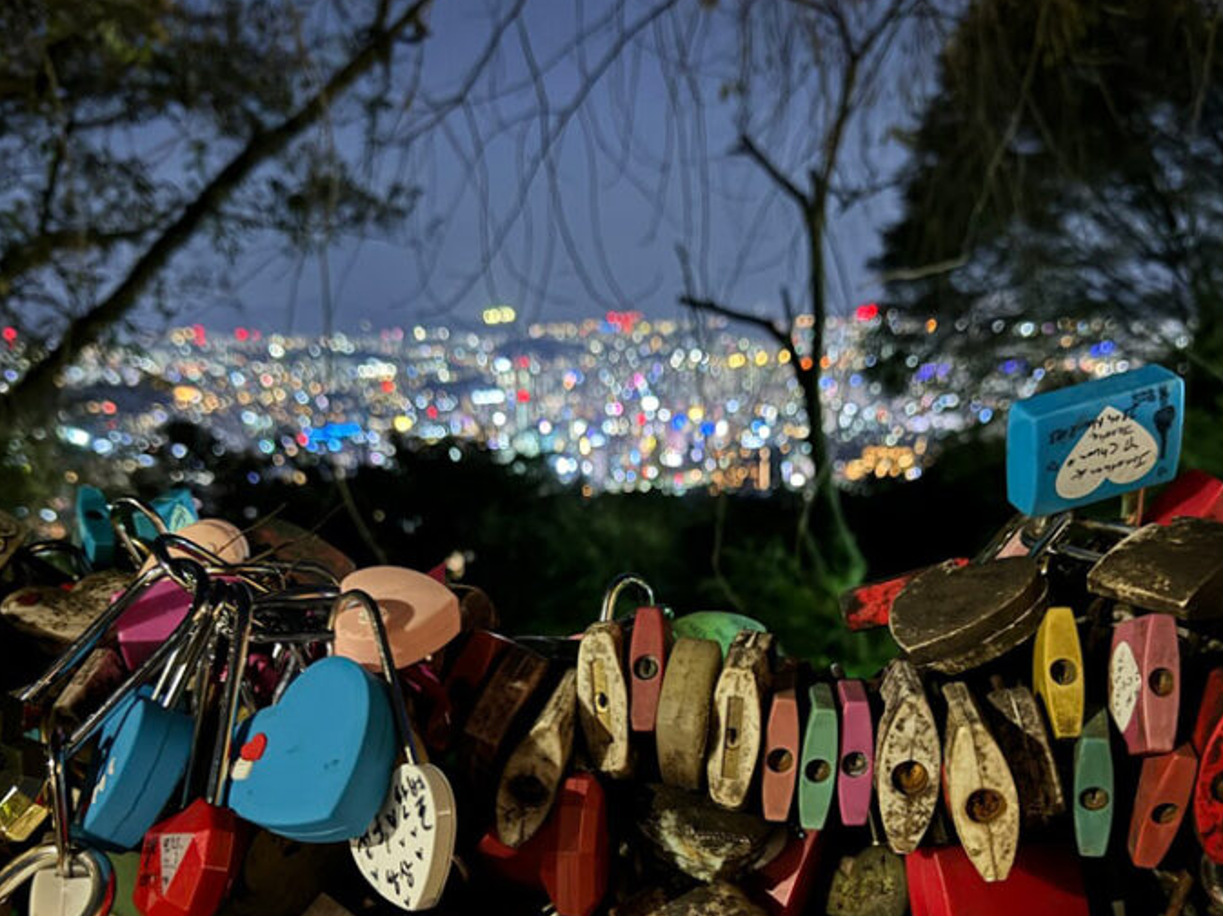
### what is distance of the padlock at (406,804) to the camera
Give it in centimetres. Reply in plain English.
The camera is separated from the padlock at (406,804) by 42.6 cm.

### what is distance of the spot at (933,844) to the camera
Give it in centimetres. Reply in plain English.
The camera is separated from the spot at (933,844) by 44.2 cm.

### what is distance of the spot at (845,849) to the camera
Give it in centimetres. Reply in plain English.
The camera is separated from the spot at (845,849) by 47.9 cm.

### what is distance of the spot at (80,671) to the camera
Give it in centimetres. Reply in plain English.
The camera is separated from the spot at (80,671) by 46.2 cm.

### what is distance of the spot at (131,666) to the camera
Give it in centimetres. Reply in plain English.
The camera is separated from the spot at (131,666) by 47.8 cm.

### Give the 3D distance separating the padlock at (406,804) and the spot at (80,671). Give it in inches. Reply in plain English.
A straight line from the padlock at (406,804) to the spot at (80,671) would be 3.9 in long.

